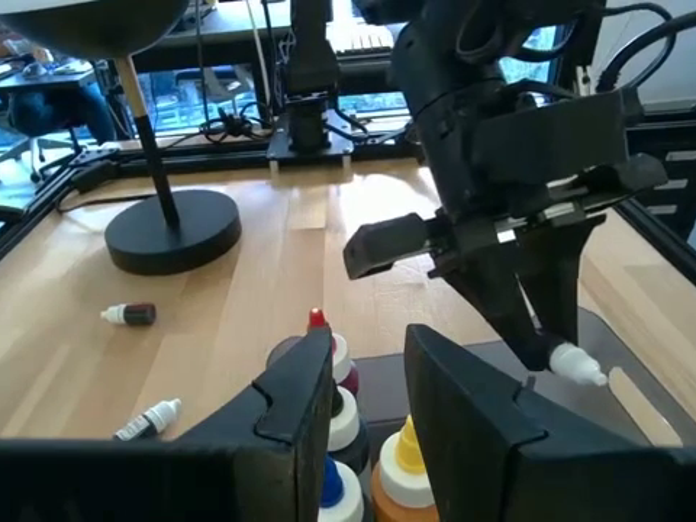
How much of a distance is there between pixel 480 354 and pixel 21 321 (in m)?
0.431

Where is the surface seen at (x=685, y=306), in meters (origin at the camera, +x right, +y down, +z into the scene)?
(0.291, 0.040, 0.424)

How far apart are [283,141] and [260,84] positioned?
12.43 inches

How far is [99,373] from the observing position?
0.377 m

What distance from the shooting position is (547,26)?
0.214 m

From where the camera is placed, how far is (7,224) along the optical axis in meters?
0.582

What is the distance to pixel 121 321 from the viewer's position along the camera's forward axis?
41.9 cm

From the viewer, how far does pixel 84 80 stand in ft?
5.859

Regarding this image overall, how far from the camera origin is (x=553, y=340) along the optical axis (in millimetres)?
272

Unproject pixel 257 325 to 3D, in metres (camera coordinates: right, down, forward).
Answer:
(-0.083, 0.059, 0.422)

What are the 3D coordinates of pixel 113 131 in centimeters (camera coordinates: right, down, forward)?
(-122.9, -68.1, 237.5)

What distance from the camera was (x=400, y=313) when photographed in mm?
428

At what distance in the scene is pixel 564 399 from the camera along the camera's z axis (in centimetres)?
34.5

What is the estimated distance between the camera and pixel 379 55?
3.200ft

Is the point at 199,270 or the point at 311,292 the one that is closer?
the point at 311,292

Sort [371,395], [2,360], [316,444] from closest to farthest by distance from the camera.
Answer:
[316,444], [371,395], [2,360]

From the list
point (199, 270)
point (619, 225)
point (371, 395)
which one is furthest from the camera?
point (619, 225)

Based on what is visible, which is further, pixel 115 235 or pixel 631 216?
pixel 631 216

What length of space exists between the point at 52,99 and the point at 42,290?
2223mm

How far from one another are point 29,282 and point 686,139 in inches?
35.68

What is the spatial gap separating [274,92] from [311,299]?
594 millimetres

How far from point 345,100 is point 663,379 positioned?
2.629 ft

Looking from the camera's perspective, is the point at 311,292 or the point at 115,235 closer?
the point at 311,292
